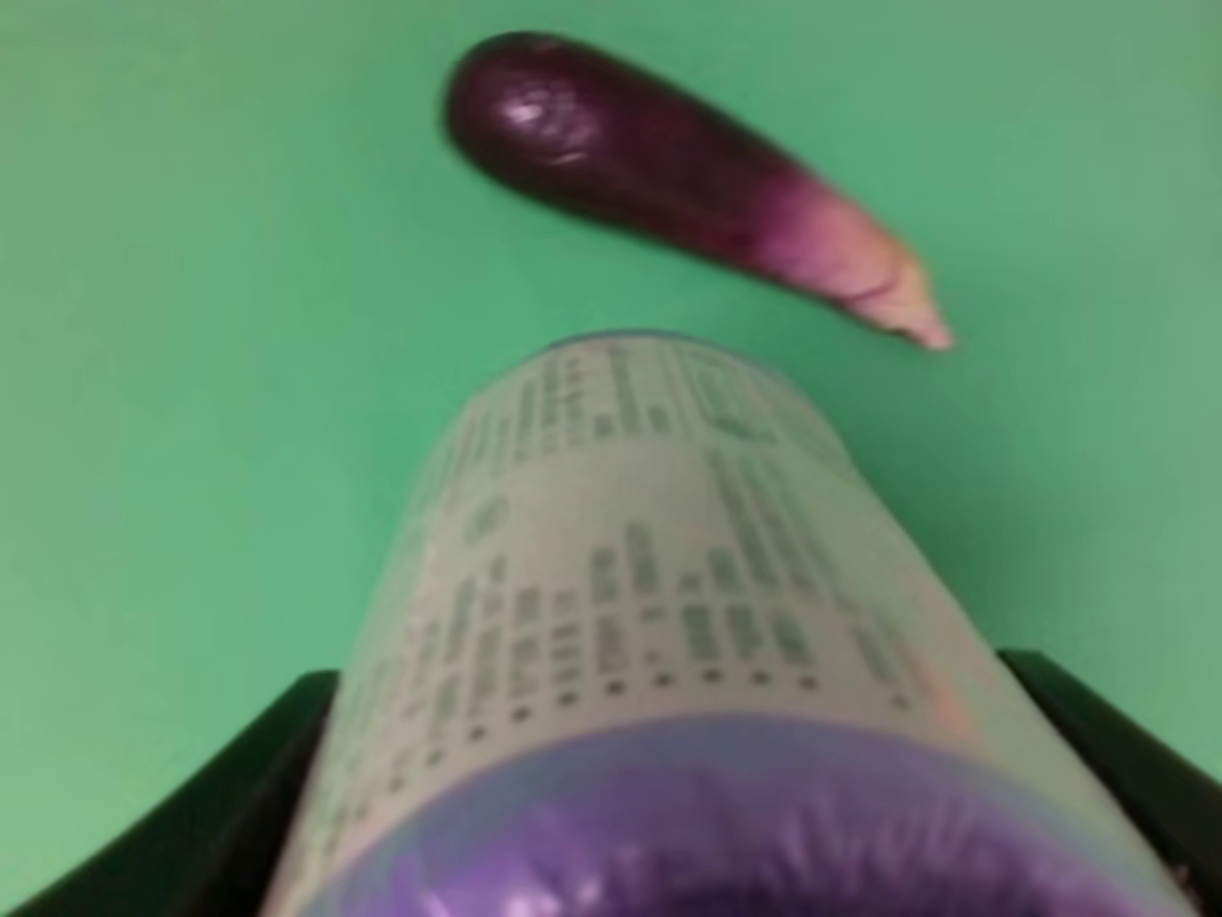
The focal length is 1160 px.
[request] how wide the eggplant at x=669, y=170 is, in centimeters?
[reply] 3.9 centimeters
